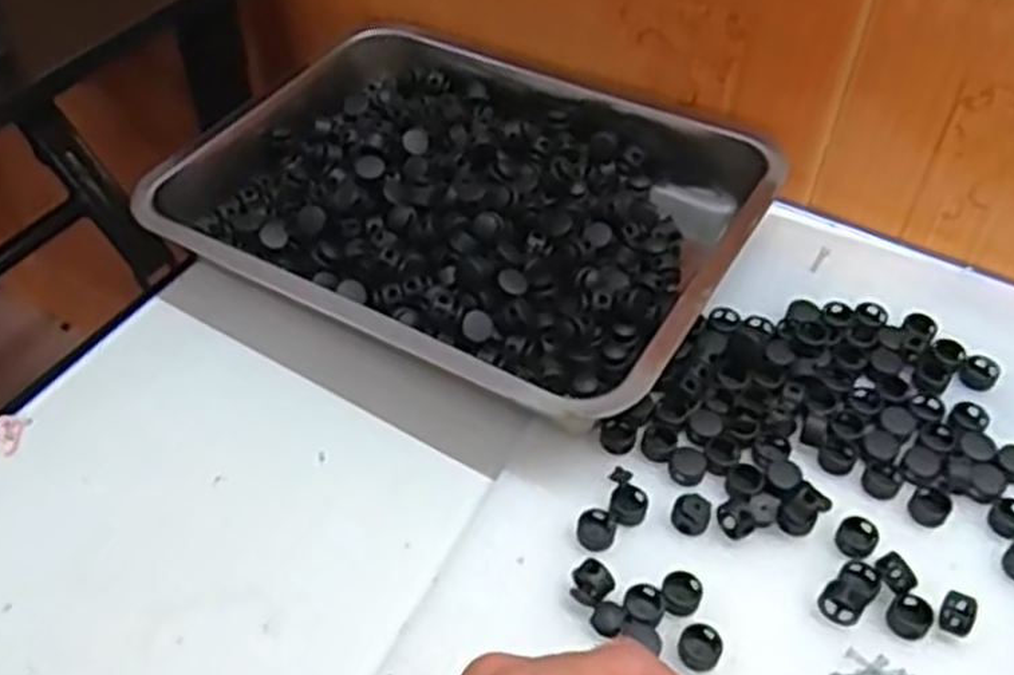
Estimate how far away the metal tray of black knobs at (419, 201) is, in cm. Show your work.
Opposite edges: (156, 167), (649, 393)
True span ≈ 31.5 cm
Span in the image = √((649 - 156)² + (393 - 167)²) = 542 px
Focal length ≈ 990 px
Distance from the camera = focal length × true span / span in the image = 990 × 31.5 / 542 = 57.5 cm
